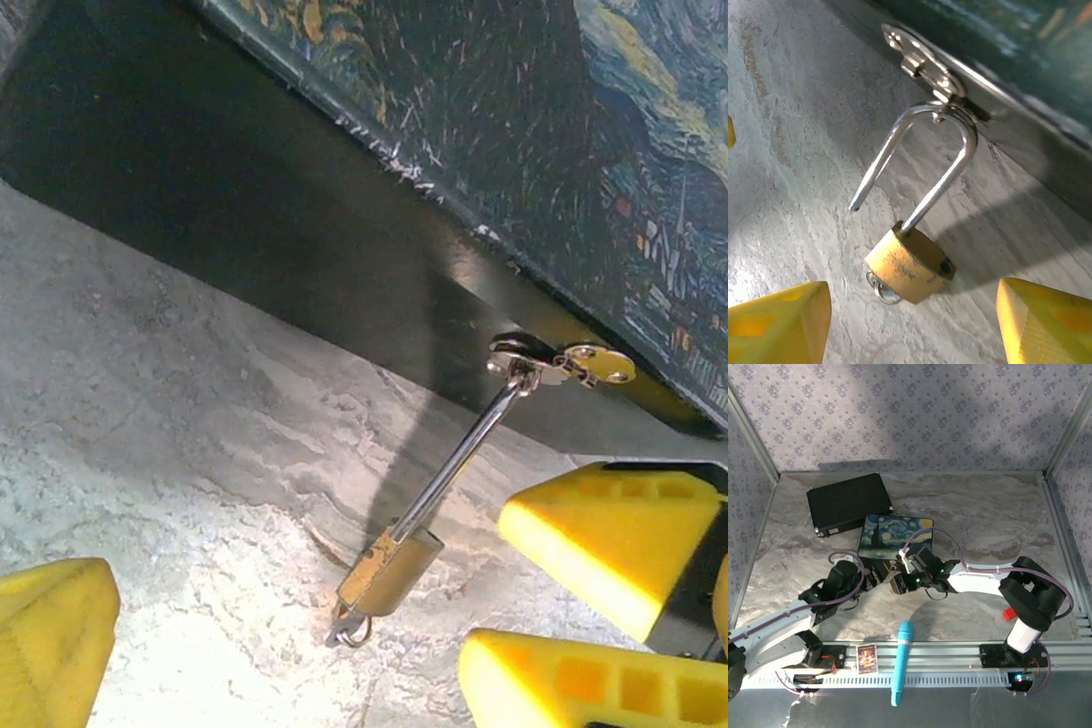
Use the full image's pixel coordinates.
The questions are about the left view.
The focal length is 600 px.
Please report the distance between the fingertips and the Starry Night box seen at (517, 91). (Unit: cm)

About 8.9 centimetres from the Starry Night box seen at (517, 91).

